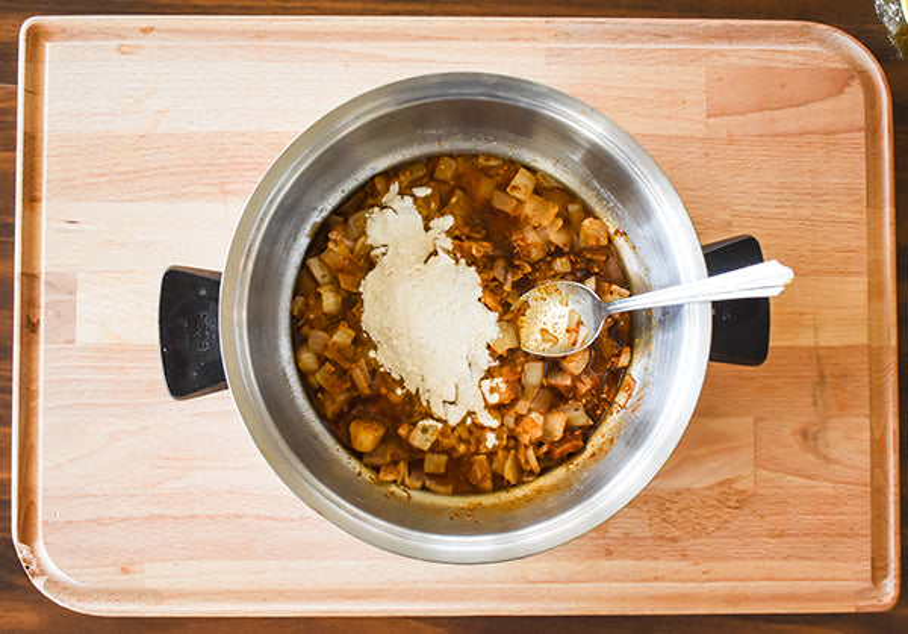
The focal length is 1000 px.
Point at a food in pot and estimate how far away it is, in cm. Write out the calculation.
Pixel: (454, 326)
Endpoints: (433, 156), (478, 489)
Apparent span = √((478 − 433)² + (489 − 156)²) = 336 px
True span ≈ 18.5 cm
Depth = focal length × true span / apparent span = 1000 × 18.5 / 336 = 55.1 cm
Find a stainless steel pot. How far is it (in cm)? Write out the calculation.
Pixel: (326, 186)
Endpoints: (162, 318), (761, 304)
Apparent span = √((761 − 162)² + (318 − 304)²) = 599 px
True span ≈ 31.0 cm
Depth = focal length × true span / apparent span = 1000 × 31.0 / 599 = 51.8 cm
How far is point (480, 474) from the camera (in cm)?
54.8
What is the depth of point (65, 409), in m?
0.561
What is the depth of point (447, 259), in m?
0.542
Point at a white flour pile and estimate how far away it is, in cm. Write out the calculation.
Pixel: (427, 310)
Endpoints: (388, 192), (463, 416)
Apparent span = √((463 − 388)² + (416 − 192)²) = 236 px
True span ≈ 12.8 cm
Depth = focal length × true span / apparent span = 1000 × 12.8 / 236 = 54.2 cm
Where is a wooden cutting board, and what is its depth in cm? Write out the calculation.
Pixel: (202, 471)
Endpoints: (20, 307), (892, 332)
Apparent span = √((892 − 20)² + (332 − 307)²) = 872 px
True span ≈ 49.1 cm
Depth = focal length × true span / apparent span = 1000 × 49.1 / 872 = 56.3 cm
